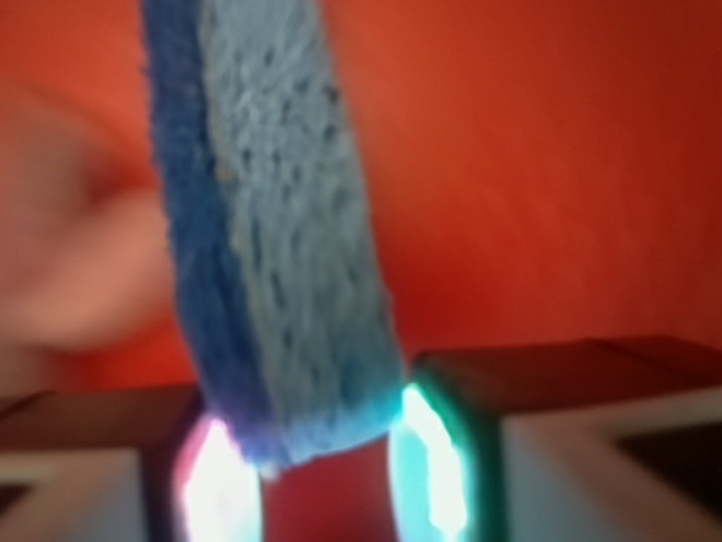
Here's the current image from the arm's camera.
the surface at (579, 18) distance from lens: 3.6 inches
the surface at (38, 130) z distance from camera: 3.4 inches
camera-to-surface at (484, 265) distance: 3.6 inches
